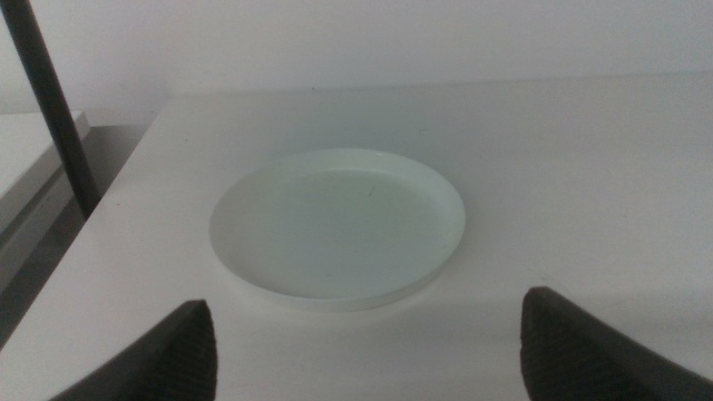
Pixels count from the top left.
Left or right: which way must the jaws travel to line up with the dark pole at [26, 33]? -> left
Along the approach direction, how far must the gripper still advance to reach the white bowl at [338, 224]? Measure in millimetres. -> around 259 millimetres
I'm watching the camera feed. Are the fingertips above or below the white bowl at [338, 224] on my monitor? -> below
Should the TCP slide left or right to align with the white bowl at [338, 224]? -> left
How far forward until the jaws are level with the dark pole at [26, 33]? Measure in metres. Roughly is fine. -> around 0.27 metres
